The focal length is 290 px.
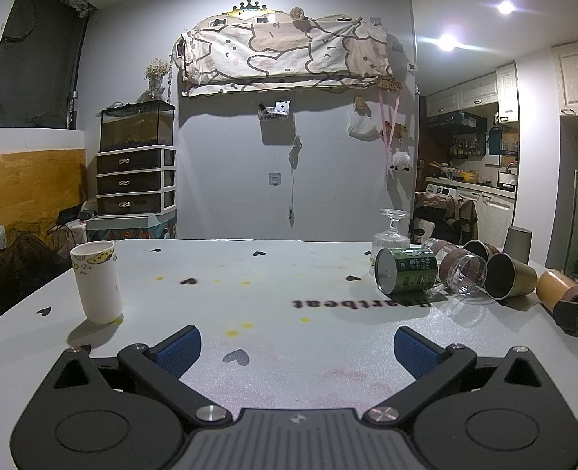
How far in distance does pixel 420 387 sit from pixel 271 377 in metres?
0.221

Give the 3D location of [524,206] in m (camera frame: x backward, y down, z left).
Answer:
(-1.549, -0.240, -1.630)

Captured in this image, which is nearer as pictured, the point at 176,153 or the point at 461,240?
the point at 176,153

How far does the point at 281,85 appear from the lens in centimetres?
115.4

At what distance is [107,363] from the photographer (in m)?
0.079

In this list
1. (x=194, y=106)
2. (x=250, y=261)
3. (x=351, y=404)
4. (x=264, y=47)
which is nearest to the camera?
(x=351, y=404)

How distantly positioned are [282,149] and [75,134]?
1.065m

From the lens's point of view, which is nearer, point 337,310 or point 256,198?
point 337,310

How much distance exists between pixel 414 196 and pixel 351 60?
72.2cm

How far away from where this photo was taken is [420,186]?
323.2cm

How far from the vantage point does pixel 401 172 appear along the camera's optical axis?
127.6 cm

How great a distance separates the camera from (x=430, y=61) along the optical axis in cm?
198.1

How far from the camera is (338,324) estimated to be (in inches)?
14.09

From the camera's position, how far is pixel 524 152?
1.505 meters

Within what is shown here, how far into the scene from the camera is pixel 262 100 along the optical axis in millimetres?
1202

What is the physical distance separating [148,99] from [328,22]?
0.892m

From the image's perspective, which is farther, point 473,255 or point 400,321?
point 473,255

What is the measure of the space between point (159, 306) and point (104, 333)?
0.321 ft

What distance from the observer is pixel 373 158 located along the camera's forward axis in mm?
1264

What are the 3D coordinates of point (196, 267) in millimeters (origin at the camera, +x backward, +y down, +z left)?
(-544, 61, 178)

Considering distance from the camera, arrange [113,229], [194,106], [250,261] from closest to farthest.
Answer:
1. [250,261]
2. [113,229]
3. [194,106]

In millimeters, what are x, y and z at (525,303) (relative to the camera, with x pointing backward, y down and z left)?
(-387, 112, -425)

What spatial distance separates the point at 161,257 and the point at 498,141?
10.095 feet
